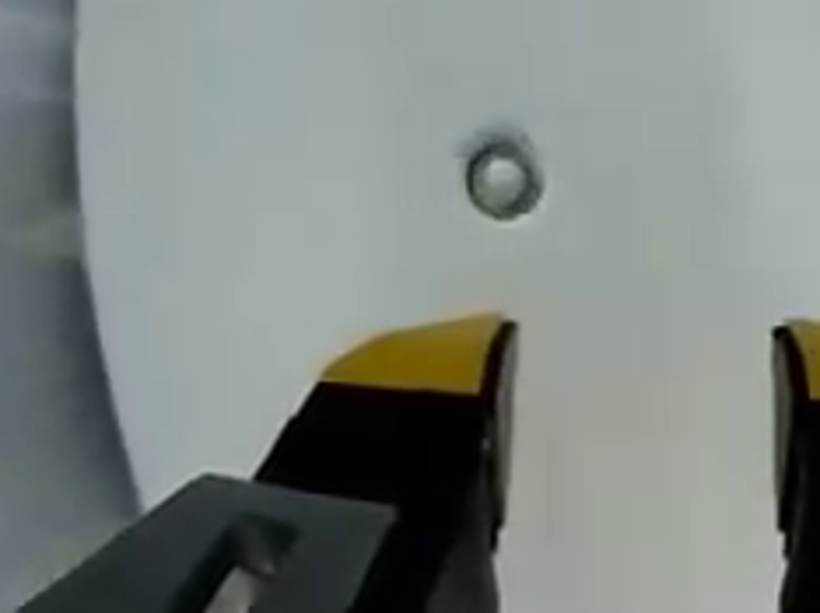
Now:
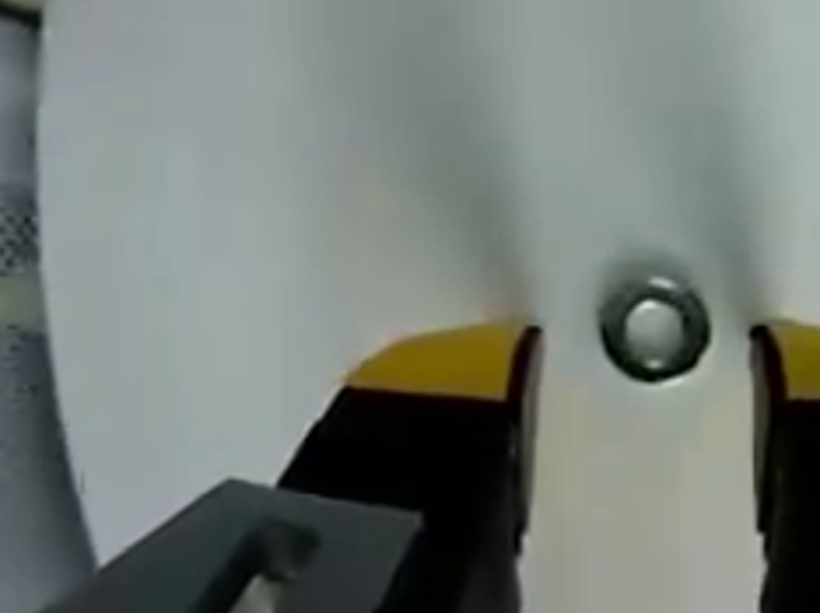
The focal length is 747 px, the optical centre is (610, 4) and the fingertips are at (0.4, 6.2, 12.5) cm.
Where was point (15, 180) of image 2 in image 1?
[58, 123]
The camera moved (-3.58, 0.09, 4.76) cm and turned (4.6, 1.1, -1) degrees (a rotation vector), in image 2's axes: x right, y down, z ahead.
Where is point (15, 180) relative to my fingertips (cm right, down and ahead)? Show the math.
In image 1: (58, 123)
Lens distortion: too large to triangulate
Depth ≈ 13.9 cm
Right of the camera ≈ -14.9 cm
Down from the camera ≈ 4.4 cm
Offset = (right, down, depth) - fingertips = (-14.9, 4.4, 13.9) - (0.4, 6.2, 12.5) = (-15.3, -1.8, 1.4) cm
Is that point where the fingertips would close? no
